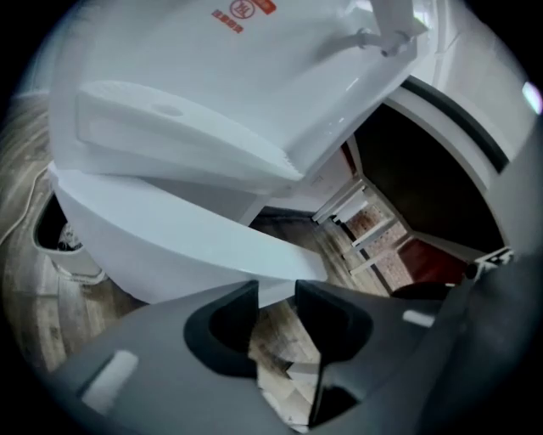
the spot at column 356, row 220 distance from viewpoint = 1761 mm
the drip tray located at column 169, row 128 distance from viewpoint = 46 mm
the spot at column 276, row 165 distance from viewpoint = 107 mm
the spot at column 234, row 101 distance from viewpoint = 90 mm
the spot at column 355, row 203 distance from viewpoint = 1639 mm
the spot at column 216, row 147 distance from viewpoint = 67 mm
